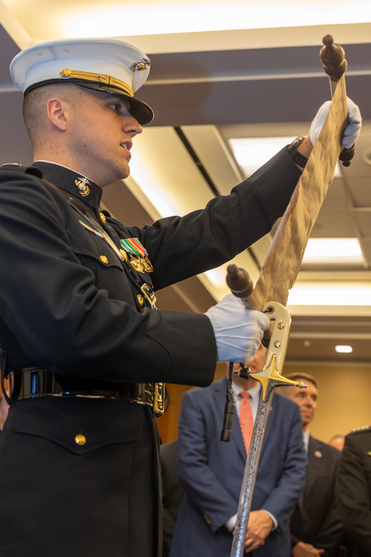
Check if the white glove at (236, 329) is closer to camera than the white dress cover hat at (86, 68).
yes
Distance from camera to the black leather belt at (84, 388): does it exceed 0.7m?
yes
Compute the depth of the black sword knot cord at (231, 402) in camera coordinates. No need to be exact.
approx. 172cm
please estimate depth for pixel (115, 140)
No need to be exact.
approx. 194cm
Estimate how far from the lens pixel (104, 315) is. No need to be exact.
approx. 153cm
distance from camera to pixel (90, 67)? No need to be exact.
approx. 199cm
